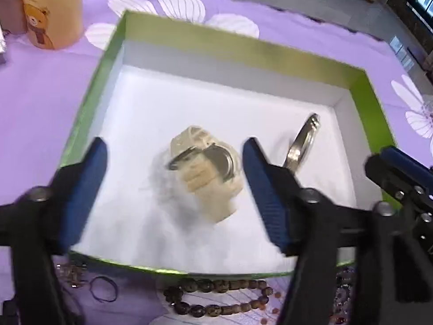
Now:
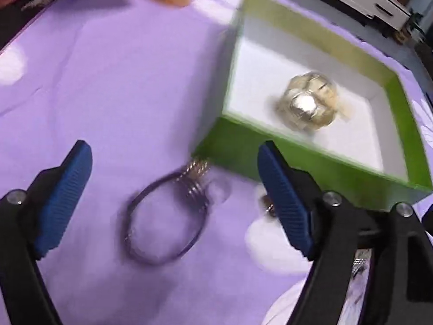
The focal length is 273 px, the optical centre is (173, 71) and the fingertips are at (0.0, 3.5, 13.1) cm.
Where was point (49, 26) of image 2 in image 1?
out of view
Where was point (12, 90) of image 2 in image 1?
out of view
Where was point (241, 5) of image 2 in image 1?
[116, 35]
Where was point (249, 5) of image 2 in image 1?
[129, 32]
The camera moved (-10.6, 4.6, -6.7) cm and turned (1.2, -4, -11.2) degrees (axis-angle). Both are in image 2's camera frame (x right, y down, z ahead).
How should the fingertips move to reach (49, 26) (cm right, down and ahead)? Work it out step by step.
Match in image 1: out of view, so can't triangulate
Estimated depth ≈ 28.0 cm
Right of the camera ≈ -13.9 cm
Down from the camera ≈ -5.1 cm
Offset = (right, down, depth) - fingertips = (-13.9, -5.1, 28.0) - (0.0, 3.5, 13.1) = (-13.9, -8.6, 14.9) cm
Would closing now pinch that exact spot? no
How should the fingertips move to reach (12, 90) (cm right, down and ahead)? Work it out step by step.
Match in image 1: out of view, so can't triangulate
Estimated depth ≈ 21.6 cm
Right of the camera ≈ -14.7 cm
Down from the camera ≈ 1.7 cm
Offset = (right, down, depth) - fingertips = (-14.7, 1.7, 21.6) - (0.0, 3.5, 13.1) = (-14.7, -1.8, 8.5) cm
Would closing now pinch that exact spot? no
